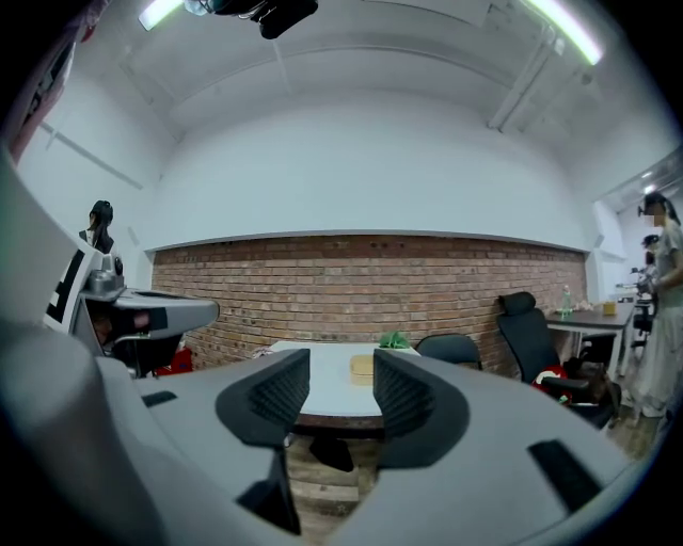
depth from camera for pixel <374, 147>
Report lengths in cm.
approx. 96 cm

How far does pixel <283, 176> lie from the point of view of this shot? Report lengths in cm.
approx. 96 cm

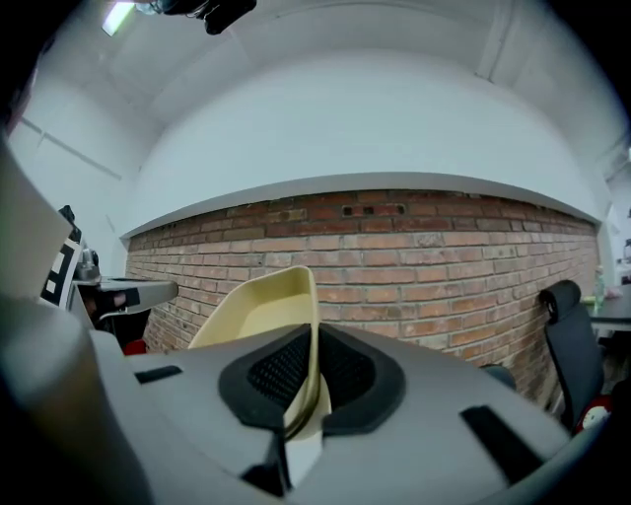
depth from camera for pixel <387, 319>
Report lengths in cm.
approx. 41 cm

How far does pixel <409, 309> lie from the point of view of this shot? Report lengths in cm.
approx. 40 cm

